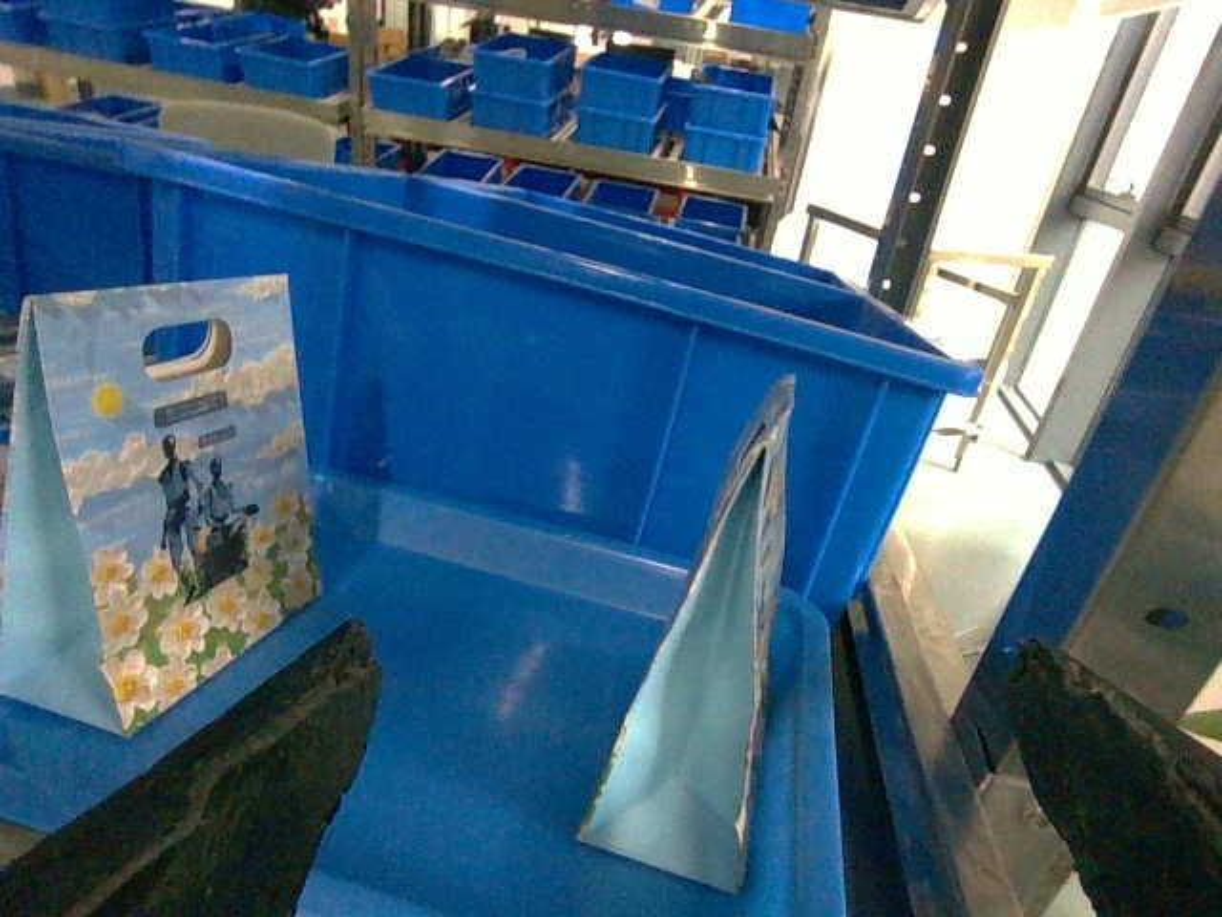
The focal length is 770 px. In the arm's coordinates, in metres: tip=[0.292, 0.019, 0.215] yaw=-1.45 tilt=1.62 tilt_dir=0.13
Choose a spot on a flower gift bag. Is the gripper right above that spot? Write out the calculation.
Flower gift bag: at (174, 488)
Where the gripper would land: below the picture
Gap right in the picture ~ -0.172 m
Gap up in the picture ~ 0.172 m
Picture right, in the arm's axes = (cos(yaw), sin(yaw)) = (cos(-1.45), sin(-1.45)) = (0.121, -0.993)
Picture up, in the arm's axes = (-sin(yaw), cos(yaw)) = (0.993, 0.121)
Move = gap right * picture right + gap up * picture up = -0.172 * (0.121, -0.993) + 0.172 * (0.993, 0.121) = (0.150, 0.192) m
Target = tip + move = (0.292, 0.019) + (0.150, 0.192) = (0.442, 0.211) m
Length of the move = sqrt(0.150**2 + 0.192**2) = 0.244 m
Lined up (within 0.02 m)? 0.244 >= 0.02, so no
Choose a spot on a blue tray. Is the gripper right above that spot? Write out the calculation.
Blue tray: at (518, 669)
Where the gripper would land: below the picture
Gap right in the picture ~ -0.038 m
Gap up in the picture ~ 0.195 m
Picture right, in the arm's axes = (cos(yaw), sin(yaw)) = (cos(-1.45), sin(-1.45)) = (0.121, -0.993)
Picture up, in the arm's axes = (-sin(yaw), cos(yaw)) = (0.993, 0.121)
Move = gap right * picture right + gap up * picture up = -0.038 * (0.121, -0.993) + 0.195 * (0.993, 0.121) = (0.189, 0.061) m
Target = tip + move = (0.292, 0.019) + (0.189, 0.061) = (0.481, 0.080) m
Length of the move = sqrt(0.189**2 + 0.061**2) = 0.199 m
Lined up (within 0.02 m)? 0.199 >= 0.02, so no
